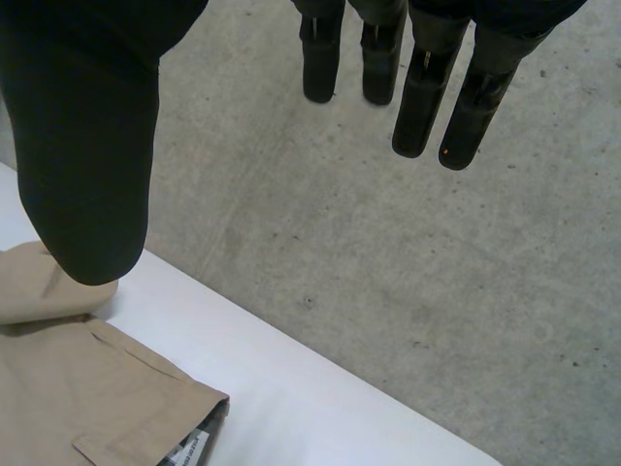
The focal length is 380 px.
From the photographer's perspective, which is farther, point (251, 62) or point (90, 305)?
point (251, 62)

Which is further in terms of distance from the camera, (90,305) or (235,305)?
(235,305)

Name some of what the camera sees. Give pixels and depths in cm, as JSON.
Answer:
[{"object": "white label", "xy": [189, 449], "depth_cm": 34.6}]

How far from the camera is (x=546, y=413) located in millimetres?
633

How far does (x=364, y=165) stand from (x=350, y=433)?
0.420 metres

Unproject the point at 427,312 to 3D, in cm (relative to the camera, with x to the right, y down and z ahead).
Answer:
(20.9, 14.3, 66.2)

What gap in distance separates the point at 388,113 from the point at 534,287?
0.379m

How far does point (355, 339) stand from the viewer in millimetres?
691

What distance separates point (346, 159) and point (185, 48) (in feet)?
1.237

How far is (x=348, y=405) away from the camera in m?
0.581

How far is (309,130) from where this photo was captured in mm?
686

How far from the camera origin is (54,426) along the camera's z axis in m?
0.303

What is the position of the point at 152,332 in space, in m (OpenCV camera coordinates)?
(-0.209, 0.139, 0.517)

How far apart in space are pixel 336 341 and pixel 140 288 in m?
0.350

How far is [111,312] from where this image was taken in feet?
1.677

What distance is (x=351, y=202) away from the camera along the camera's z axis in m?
0.678

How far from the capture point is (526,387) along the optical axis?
637mm
